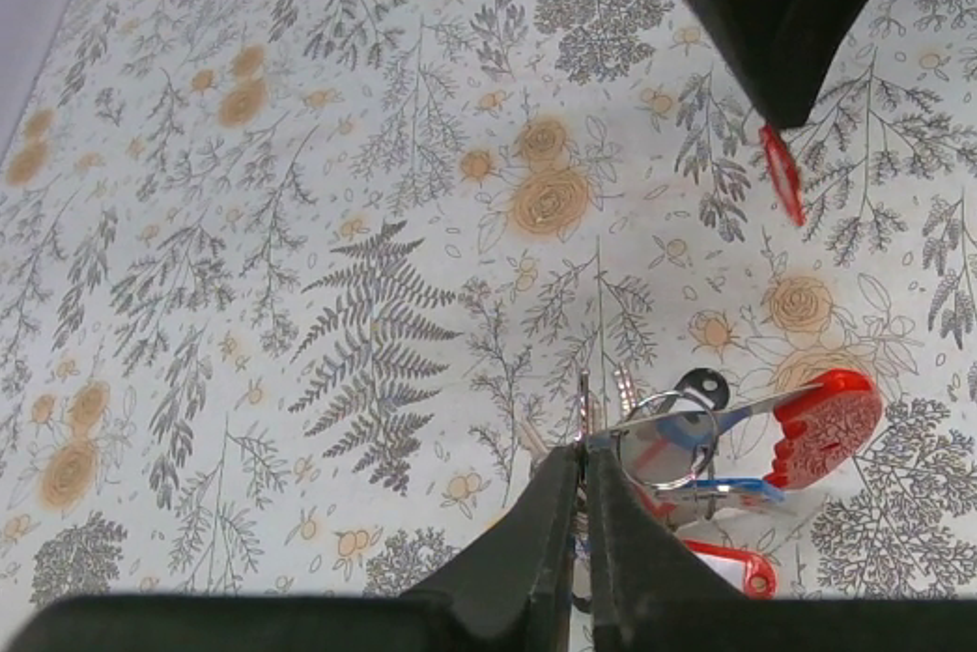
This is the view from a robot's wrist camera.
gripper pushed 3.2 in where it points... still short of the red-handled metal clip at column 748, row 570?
No
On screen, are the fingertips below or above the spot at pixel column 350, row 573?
Above
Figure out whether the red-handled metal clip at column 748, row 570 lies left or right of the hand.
Right
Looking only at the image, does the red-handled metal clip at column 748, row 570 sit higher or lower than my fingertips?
Lower
